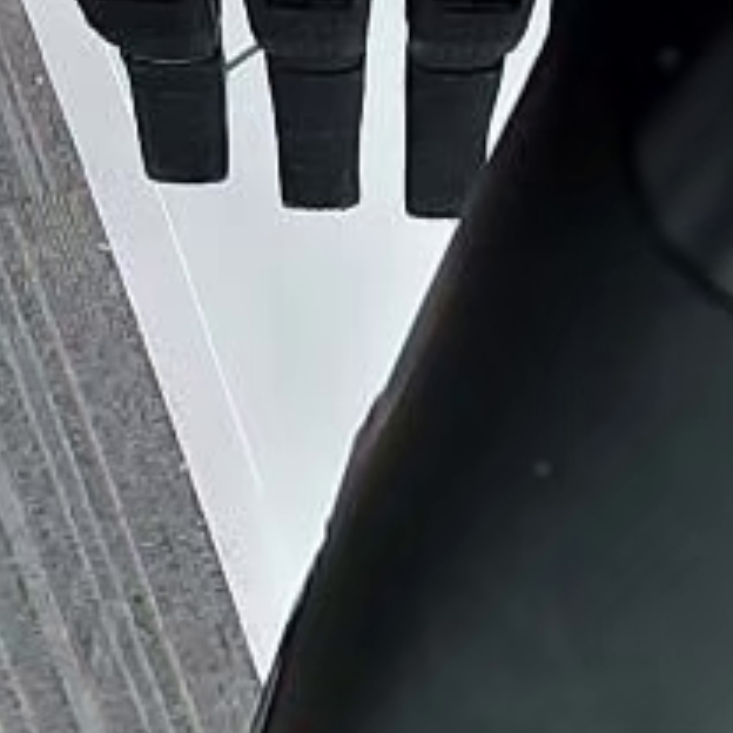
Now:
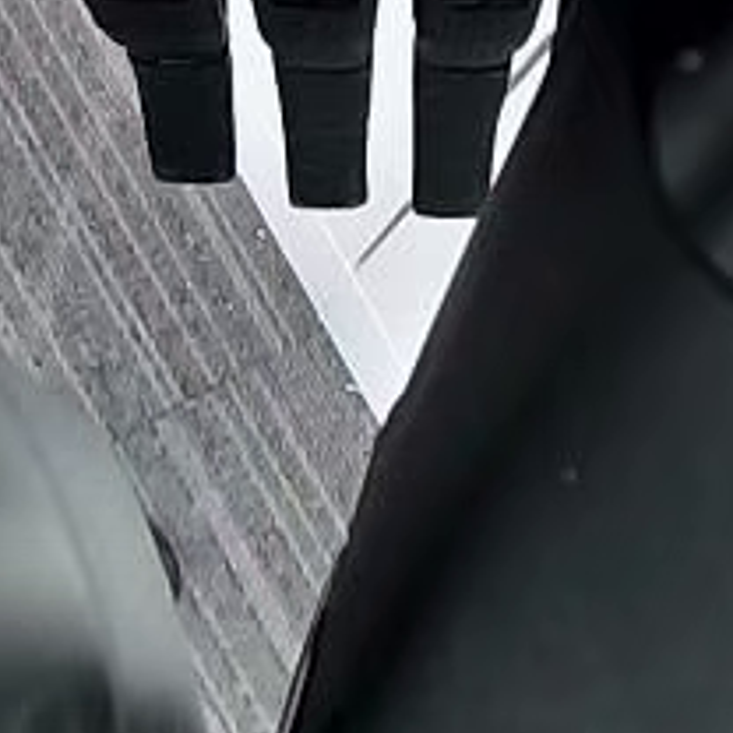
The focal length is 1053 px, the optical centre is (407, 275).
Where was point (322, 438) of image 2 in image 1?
[66, 288]
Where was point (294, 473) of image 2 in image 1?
[32, 315]
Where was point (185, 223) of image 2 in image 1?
out of view
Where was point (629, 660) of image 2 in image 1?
on the gripper
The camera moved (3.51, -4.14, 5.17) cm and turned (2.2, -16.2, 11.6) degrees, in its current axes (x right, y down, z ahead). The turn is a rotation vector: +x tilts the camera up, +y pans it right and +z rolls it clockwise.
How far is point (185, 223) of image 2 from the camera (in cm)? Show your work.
In image 1: out of view, so can't triangulate
Depth: about 62.7 cm
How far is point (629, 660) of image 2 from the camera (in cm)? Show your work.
In image 1: it moves with the camera, so can't triangulate
Depth: about 6.2 cm
